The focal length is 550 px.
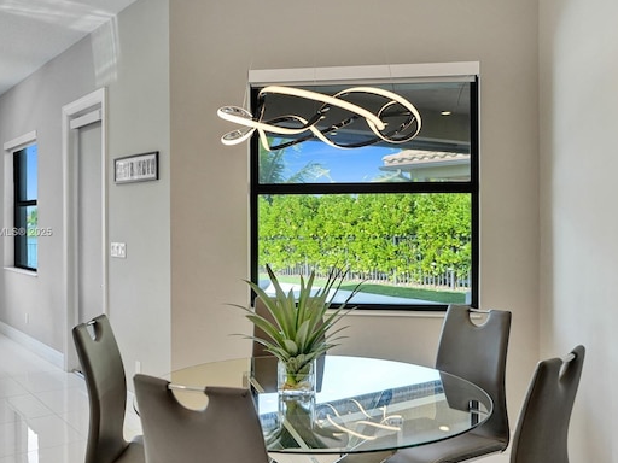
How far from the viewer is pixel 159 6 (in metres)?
3.59

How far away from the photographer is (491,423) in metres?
2.43

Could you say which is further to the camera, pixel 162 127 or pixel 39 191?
pixel 39 191

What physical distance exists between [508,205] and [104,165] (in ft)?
9.52

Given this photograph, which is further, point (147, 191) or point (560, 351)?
point (147, 191)

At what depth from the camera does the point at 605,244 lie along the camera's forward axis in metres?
2.50

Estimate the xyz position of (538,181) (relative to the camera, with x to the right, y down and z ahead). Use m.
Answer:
(1.32, -0.29, 3.22)

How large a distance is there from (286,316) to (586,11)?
2.05 m

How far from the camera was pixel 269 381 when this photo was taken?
239cm

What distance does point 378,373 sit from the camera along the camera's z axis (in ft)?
8.19

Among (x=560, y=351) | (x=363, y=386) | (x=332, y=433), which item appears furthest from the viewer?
(x=560, y=351)

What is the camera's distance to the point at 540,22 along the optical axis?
320 centimetres

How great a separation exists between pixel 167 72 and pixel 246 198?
0.98 metres

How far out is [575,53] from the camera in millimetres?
2791

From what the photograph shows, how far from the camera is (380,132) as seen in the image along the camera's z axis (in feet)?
7.77

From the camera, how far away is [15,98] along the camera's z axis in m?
6.06

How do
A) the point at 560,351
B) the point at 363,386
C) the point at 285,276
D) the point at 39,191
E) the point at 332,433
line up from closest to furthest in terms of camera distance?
the point at 332,433
the point at 363,386
the point at 560,351
the point at 285,276
the point at 39,191

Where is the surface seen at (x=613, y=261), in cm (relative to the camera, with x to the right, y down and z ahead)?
(130, 13, 242)

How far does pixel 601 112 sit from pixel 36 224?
5228 mm

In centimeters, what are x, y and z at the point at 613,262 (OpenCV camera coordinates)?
(130, 13, 242)

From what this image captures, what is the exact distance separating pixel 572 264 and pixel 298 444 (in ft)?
5.98

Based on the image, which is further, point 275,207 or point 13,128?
point 13,128

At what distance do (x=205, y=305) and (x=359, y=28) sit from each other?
196 centimetres
